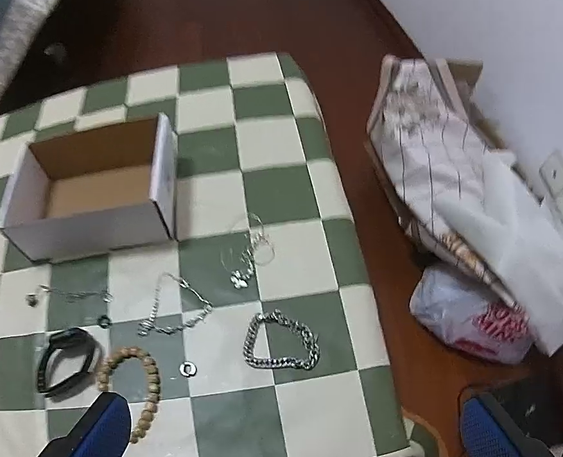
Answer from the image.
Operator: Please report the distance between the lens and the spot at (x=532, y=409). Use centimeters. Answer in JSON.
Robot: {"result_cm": 66.9}
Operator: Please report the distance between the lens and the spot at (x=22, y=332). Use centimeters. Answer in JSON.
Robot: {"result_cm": 34.6}
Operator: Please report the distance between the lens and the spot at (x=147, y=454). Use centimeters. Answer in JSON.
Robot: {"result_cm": 29.0}
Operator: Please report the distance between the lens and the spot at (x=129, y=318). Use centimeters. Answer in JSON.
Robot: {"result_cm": 35.8}
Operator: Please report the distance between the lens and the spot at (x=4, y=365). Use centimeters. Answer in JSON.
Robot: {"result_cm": 32.6}
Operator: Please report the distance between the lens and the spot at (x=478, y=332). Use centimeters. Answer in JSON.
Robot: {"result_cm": 66.4}
